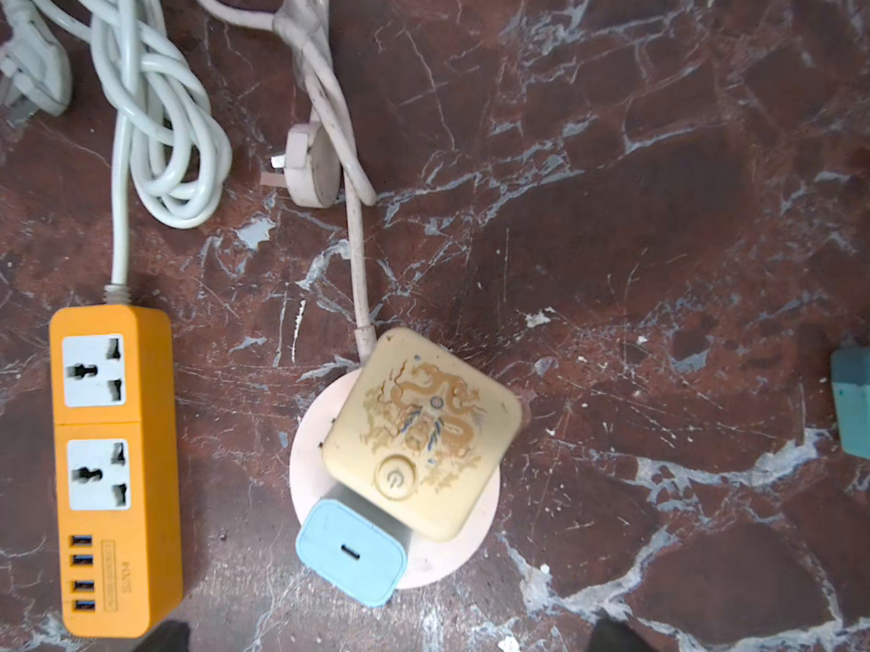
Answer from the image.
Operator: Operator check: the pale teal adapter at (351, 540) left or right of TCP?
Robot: Left
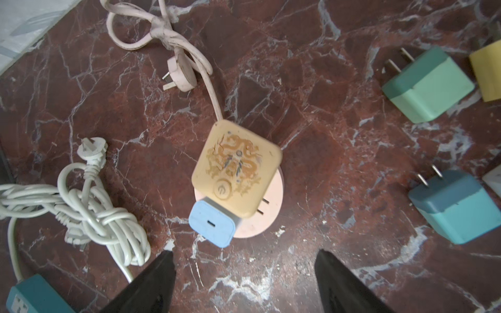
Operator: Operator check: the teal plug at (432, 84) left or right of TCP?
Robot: Right
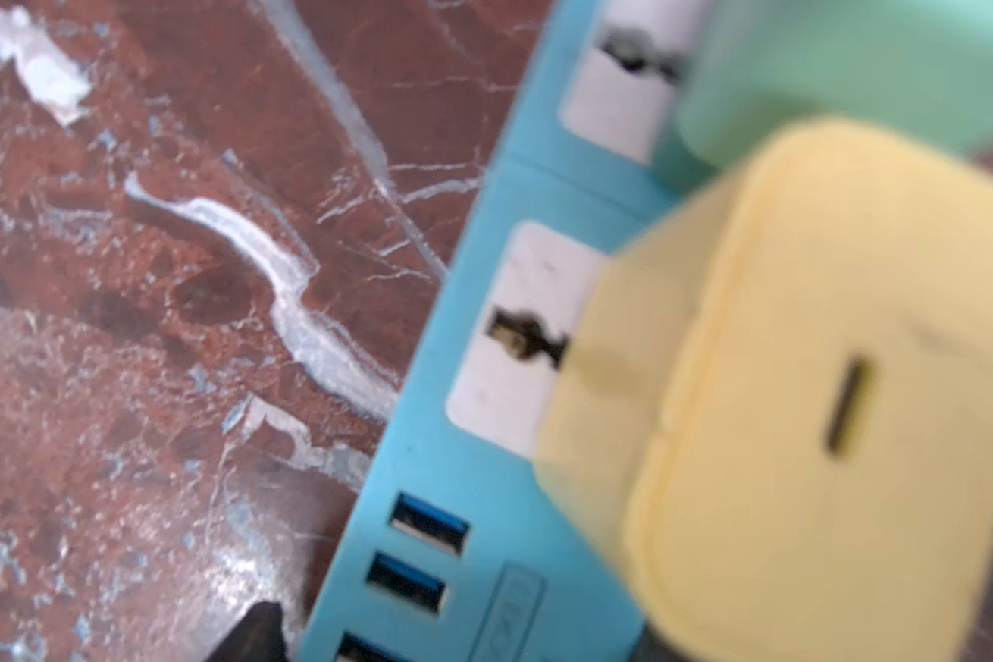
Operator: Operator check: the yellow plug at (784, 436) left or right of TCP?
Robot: Right
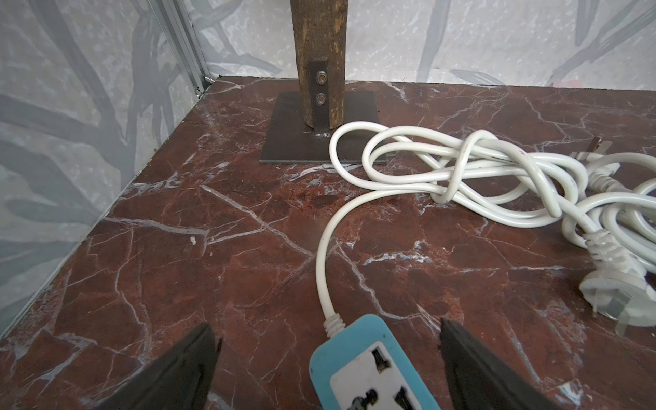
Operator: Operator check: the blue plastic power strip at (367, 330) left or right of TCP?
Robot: Right
